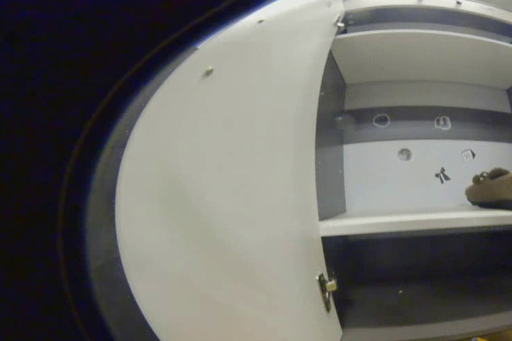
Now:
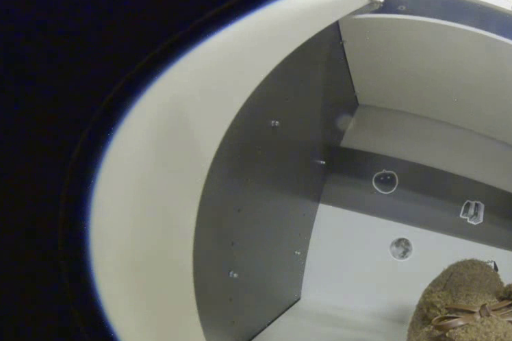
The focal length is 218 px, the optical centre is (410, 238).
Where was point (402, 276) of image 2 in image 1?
[412, 171]
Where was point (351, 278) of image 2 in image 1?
[380, 181]
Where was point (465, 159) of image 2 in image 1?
[425, 97]
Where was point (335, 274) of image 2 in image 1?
[368, 182]
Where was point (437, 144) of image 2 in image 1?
[405, 93]
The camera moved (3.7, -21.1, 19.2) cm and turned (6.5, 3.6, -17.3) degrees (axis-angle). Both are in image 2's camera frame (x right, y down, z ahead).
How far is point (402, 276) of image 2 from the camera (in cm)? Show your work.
In image 1: (412, 171)
Lens distortion: too large to triangulate
Estimated depth ≈ 39.0 cm
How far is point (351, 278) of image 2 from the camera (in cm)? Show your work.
In image 1: (380, 181)
Lens distortion: too large to triangulate
Estimated depth ≈ 37.9 cm
